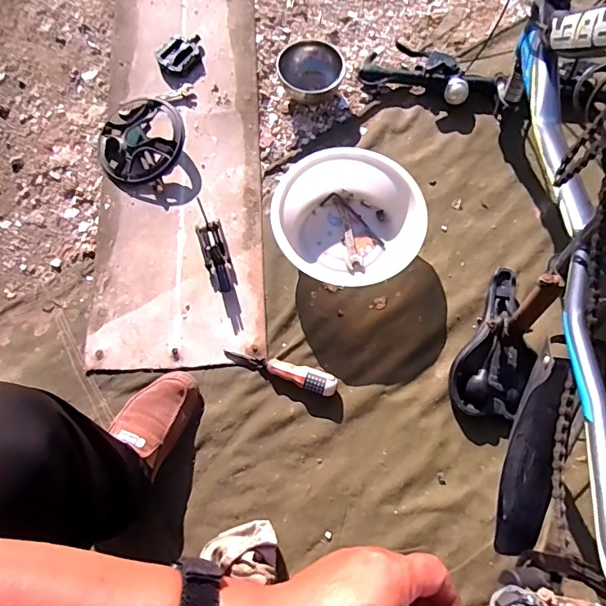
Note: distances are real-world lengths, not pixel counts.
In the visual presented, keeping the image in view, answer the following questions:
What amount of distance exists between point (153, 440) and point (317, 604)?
0.475 meters

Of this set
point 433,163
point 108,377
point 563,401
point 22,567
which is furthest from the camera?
point 433,163

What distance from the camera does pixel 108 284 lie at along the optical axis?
2.662 feet

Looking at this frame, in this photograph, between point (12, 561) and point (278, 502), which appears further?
point (278, 502)

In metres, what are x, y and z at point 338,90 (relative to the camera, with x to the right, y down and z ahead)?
(0.070, -0.417, 0.908)

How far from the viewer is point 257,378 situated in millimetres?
759

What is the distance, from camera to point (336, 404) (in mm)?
743

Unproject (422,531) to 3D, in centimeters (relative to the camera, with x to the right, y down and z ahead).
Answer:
(18.2, 34.8, 68.5)

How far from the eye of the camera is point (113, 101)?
2.996 feet

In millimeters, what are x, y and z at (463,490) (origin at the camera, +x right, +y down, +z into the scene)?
(249, 291, 699)

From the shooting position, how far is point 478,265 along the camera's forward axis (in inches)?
31.70

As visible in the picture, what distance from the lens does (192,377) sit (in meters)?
0.748

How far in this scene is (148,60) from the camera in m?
0.915

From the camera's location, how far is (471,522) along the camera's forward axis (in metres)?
0.683

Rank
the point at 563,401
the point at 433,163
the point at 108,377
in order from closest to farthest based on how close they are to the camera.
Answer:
the point at 563,401, the point at 108,377, the point at 433,163

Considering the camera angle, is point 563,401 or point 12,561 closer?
point 12,561

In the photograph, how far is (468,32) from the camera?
963 millimetres

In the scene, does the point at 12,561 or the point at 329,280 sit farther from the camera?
the point at 329,280

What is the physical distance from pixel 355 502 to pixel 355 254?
40.8cm

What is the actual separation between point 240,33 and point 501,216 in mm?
633

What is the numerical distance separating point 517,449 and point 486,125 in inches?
24.13

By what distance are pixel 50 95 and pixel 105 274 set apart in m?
0.399

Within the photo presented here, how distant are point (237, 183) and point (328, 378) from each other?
1.325 ft
